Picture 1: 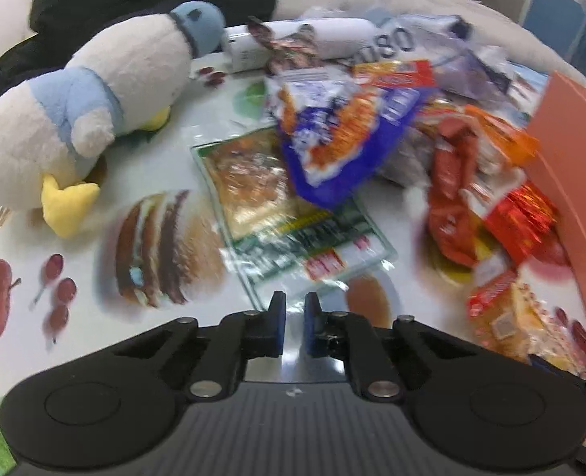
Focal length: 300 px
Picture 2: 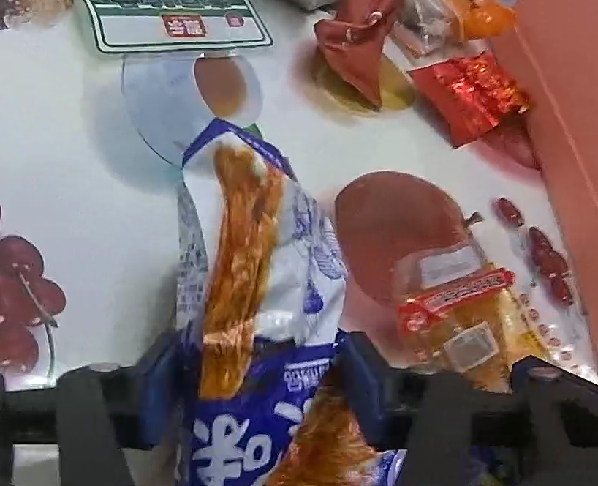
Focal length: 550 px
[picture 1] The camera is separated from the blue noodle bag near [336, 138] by 0.182 meters.
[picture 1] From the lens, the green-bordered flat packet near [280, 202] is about 0.203 meters away.
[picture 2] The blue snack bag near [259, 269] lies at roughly 0.125 meters from the camera.
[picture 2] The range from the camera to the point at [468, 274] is 0.237 meters.
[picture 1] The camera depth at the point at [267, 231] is 0.192 meters.
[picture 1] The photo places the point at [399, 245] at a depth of 0.198 meters.
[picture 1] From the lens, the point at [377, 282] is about 0.182 meters away.
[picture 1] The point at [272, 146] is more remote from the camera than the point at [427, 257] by 0.032 meters.
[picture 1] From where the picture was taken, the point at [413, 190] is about 0.227 meters away.
